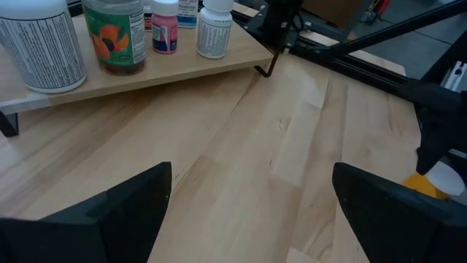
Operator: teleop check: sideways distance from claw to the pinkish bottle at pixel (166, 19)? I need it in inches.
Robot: left: 4.3 in
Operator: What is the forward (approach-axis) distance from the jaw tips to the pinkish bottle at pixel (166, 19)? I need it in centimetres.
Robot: around 27.0 cm
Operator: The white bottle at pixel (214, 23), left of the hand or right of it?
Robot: left
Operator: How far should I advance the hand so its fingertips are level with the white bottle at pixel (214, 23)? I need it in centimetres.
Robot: around 28.8 cm
